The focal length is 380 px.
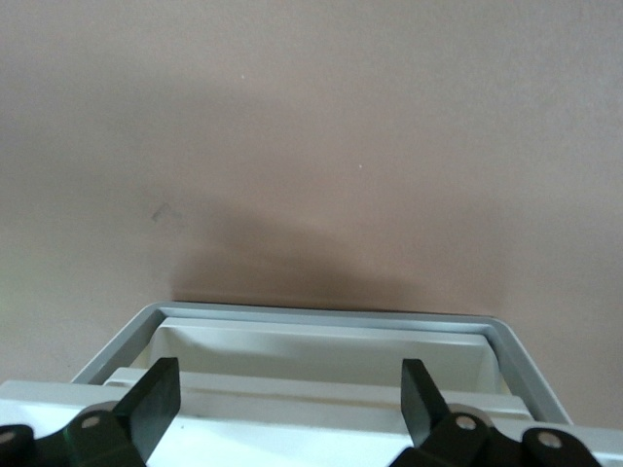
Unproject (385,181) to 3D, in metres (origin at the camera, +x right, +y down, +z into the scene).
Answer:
(0.048, -0.038, 0.256)

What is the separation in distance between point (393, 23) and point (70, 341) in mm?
382

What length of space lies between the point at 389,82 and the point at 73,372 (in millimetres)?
390

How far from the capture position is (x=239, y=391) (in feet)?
0.705

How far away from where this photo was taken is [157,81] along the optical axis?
25.2 cm

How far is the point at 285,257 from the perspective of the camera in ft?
0.949

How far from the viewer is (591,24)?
8.19 inches

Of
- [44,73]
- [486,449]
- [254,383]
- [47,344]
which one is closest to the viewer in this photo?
[486,449]

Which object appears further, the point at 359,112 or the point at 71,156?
the point at 71,156

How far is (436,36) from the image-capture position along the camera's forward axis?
22.0cm

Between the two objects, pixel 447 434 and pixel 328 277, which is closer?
pixel 447 434

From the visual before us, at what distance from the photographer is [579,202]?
0.244 m

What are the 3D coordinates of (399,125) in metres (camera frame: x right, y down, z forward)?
(0.055, -0.072, 0.242)

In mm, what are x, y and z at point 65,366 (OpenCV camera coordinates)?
(-245, 126, 367)

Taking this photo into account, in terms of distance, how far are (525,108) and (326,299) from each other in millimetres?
188

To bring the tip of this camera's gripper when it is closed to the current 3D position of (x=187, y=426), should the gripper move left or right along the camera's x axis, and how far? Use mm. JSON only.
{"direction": "left", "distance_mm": 44}

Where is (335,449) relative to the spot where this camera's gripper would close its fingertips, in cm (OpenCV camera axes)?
(1.9, 2.7, -0.5)

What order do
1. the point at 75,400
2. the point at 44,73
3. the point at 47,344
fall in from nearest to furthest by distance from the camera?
the point at 75,400
the point at 44,73
the point at 47,344

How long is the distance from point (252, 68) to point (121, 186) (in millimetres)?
136

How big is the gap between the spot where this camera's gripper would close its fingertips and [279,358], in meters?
0.137

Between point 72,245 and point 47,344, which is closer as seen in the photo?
point 72,245

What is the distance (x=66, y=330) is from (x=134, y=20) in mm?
277

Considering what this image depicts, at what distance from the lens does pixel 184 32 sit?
9.40 inches

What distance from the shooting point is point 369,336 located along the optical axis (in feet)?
0.914

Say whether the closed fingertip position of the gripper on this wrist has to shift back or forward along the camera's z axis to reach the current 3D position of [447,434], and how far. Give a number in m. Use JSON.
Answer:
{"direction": "back", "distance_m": 0.064}

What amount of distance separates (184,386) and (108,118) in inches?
7.58

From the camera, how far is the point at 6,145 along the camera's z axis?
0.286m
